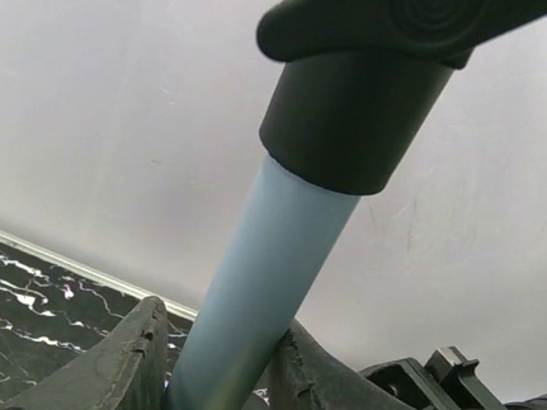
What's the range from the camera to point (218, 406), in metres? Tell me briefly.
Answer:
0.124 metres from the camera.
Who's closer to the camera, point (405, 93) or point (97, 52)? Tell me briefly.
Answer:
Point (405, 93) sits closer.
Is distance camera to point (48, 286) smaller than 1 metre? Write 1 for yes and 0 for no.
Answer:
1
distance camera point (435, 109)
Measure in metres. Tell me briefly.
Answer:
Around 0.558 metres.
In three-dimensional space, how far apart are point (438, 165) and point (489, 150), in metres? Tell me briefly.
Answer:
Approximately 0.049 metres.
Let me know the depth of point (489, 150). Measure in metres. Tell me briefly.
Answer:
Around 0.570 metres.
